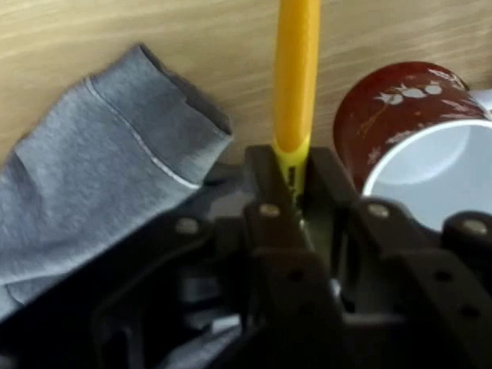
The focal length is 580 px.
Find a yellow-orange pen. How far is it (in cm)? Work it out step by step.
Pixel: (297, 48)
Opposite edges: (274, 57), (317, 59)
Apparent size = √((317 - 274)² + (59 - 57)²) = 43 px
Actual size ≈ 1.1 cm
Depth = focal length · actual size / apparent size = 580 · 1.1 / 43 = 14.8 cm
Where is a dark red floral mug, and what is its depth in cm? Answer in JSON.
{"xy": [393, 108], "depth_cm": 32.2}
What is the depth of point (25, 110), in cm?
39.1
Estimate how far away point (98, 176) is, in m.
0.376
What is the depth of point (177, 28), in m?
0.363
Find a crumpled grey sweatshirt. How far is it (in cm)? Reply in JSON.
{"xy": [81, 168], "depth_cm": 37.7}
